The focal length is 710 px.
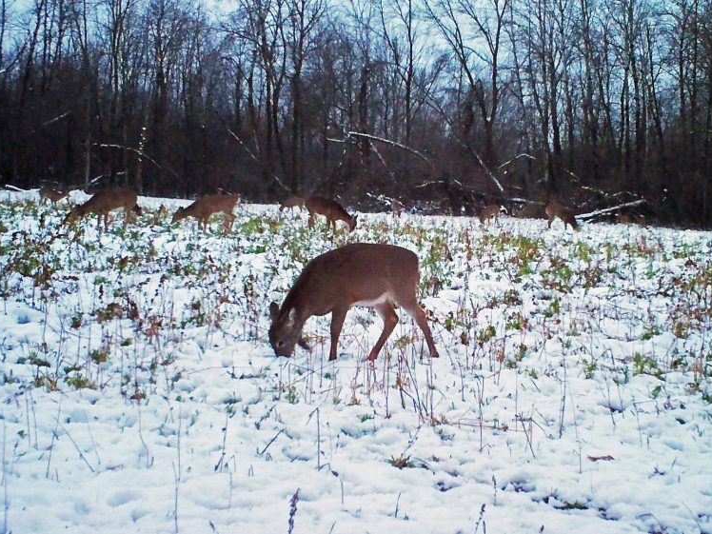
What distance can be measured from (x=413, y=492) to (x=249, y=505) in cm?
92

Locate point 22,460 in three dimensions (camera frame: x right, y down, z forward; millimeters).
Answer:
(-1969, 1144, 4310)

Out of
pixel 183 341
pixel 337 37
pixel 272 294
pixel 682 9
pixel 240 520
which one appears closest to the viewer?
pixel 240 520

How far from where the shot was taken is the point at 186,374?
241 inches

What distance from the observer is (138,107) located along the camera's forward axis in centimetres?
4288

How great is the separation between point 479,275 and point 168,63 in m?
36.2

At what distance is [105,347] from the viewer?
21.8 ft

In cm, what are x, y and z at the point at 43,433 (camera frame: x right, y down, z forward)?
(-204, 109, 475)

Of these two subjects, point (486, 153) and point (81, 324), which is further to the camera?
point (486, 153)

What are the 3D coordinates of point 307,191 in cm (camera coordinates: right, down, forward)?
(-242, -381, 3598)

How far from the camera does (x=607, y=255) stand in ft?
42.3

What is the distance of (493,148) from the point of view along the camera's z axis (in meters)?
34.0

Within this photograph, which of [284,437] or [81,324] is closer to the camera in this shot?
[284,437]

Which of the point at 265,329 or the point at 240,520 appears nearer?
the point at 240,520

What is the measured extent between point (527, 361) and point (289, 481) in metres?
3.30

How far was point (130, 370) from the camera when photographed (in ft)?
20.3

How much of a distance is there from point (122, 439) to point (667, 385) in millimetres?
4404

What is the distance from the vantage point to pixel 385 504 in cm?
387

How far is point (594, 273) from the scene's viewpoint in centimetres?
1105

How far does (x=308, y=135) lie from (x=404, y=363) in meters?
34.7

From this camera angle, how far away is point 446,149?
33199mm

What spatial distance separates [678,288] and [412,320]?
457 cm

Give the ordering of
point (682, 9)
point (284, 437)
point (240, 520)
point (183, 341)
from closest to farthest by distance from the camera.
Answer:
point (240, 520) < point (284, 437) < point (183, 341) < point (682, 9)
